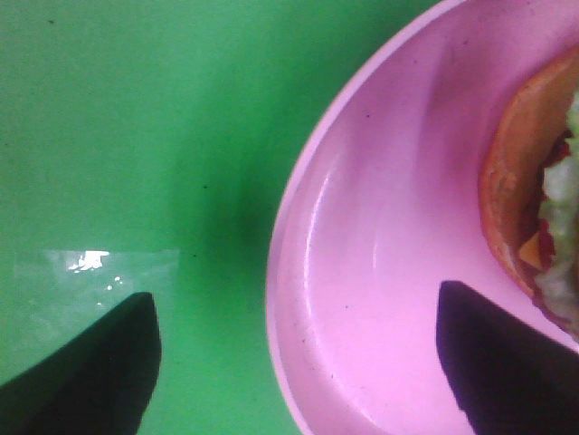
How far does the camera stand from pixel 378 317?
178 mm

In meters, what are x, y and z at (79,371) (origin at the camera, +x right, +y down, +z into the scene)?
(-0.038, 0.030, 0.081)

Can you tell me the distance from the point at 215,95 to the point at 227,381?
0.373 feet

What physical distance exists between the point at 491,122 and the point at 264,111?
82 mm

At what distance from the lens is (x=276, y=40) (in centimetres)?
16.1

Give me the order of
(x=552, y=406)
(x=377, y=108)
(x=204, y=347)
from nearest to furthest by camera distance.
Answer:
(x=552, y=406), (x=377, y=108), (x=204, y=347)

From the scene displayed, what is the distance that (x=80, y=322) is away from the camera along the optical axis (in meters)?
0.092

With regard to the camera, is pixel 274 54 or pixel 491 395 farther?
pixel 274 54

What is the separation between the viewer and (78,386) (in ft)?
0.266

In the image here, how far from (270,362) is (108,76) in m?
0.125

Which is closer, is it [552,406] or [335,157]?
[552,406]

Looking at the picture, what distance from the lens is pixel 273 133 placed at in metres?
0.167

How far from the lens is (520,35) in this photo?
153mm

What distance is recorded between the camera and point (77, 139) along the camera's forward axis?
0.159 m

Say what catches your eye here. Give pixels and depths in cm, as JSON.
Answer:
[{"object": "burger", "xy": [535, 212], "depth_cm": 13.7}, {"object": "pink plate", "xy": [363, 299], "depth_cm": 17.5}]

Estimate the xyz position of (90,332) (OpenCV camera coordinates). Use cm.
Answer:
(-3.9, 2.6, 9.0)

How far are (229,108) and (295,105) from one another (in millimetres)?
24

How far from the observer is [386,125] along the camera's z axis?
0.158 m
